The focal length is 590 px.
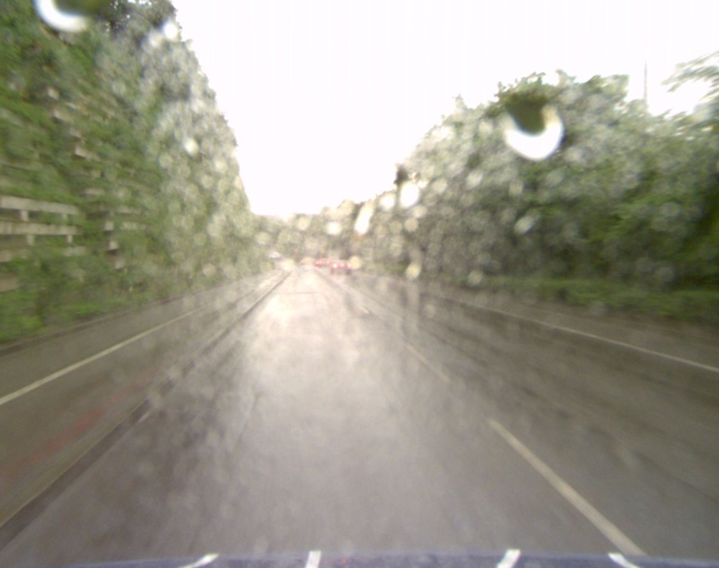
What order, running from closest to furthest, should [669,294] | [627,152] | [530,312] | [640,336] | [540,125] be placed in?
[640,336], [669,294], [627,152], [530,312], [540,125]

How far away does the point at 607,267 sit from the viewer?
15.9 metres

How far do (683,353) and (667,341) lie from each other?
94 cm

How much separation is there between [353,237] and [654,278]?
63.4m

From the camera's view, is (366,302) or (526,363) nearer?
(526,363)

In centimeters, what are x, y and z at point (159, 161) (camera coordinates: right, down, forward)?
(-877, -534, 2459)

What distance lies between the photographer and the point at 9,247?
12458 millimetres

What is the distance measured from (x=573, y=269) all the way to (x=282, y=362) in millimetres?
11578

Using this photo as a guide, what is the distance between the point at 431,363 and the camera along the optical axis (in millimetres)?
8786

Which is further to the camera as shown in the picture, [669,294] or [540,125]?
[540,125]

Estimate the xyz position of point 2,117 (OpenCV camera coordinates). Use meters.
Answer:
(-8.75, -4.06, 13.48)

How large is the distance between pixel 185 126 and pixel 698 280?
42.1m

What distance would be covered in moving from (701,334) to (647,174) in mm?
4316

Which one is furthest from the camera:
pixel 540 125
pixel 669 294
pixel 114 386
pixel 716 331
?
pixel 540 125

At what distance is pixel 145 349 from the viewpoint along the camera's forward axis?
968cm

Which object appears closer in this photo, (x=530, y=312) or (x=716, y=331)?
(x=716, y=331)

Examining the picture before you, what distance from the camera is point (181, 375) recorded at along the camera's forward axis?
300 inches

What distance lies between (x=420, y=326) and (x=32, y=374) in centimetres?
791

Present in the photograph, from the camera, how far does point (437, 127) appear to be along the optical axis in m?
26.8

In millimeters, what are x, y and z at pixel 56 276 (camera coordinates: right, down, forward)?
(-5691, -140, 10540)

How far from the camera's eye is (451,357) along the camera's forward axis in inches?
365

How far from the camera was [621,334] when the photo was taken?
11294 millimetres

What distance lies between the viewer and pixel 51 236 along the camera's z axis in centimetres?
1427
